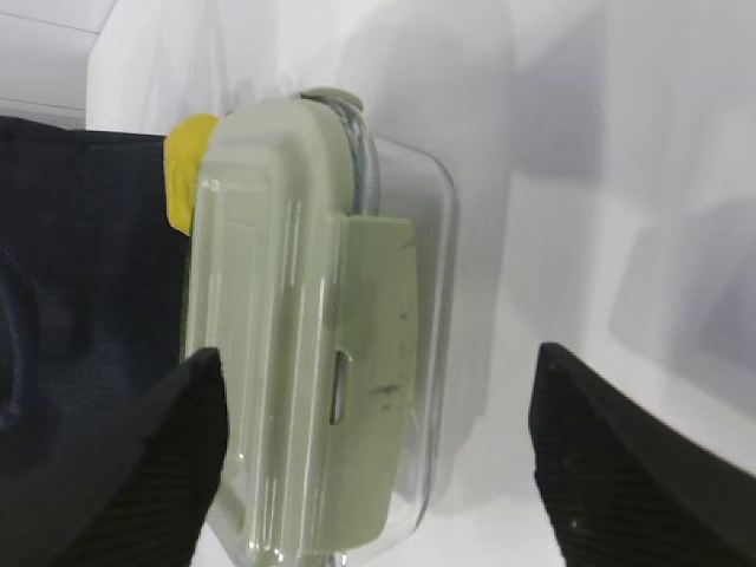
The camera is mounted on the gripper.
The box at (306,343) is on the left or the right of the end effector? Left.
